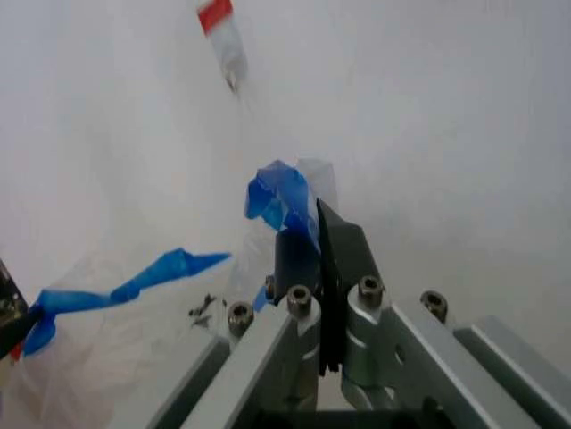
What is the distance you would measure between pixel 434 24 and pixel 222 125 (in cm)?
28.8

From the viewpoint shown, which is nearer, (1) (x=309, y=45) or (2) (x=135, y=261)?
(1) (x=309, y=45)

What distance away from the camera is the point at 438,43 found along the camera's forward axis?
317 millimetres

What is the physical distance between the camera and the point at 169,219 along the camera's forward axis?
1.715 feet

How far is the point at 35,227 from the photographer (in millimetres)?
668

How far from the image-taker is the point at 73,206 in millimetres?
599

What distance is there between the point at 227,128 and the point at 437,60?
0.280m

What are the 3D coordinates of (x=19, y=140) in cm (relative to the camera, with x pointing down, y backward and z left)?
(-11.7, -58.9, 53.8)

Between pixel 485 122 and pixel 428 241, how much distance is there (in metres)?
0.127

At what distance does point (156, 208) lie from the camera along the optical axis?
52.6cm

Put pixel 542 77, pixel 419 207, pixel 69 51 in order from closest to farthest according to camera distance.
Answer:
pixel 542 77, pixel 419 207, pixel 69 51

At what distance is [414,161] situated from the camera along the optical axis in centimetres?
36.2

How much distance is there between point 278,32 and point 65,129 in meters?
0.439

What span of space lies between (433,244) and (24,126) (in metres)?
0.757

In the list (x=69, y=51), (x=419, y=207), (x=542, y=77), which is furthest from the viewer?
(x=69, y=51)

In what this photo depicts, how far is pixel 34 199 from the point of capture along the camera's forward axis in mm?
636

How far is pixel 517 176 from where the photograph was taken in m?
0.331

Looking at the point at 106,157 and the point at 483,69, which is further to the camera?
the point at 106,157

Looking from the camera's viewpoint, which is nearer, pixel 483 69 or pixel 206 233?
pixel 483 69

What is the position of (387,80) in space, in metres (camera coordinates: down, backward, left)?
(-0.122, -0.345, -0.128)

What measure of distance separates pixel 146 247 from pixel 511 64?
1.952ft

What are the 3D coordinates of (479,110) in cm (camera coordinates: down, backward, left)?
(-9.0, -32.4, -22.5)

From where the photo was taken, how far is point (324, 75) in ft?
1.199
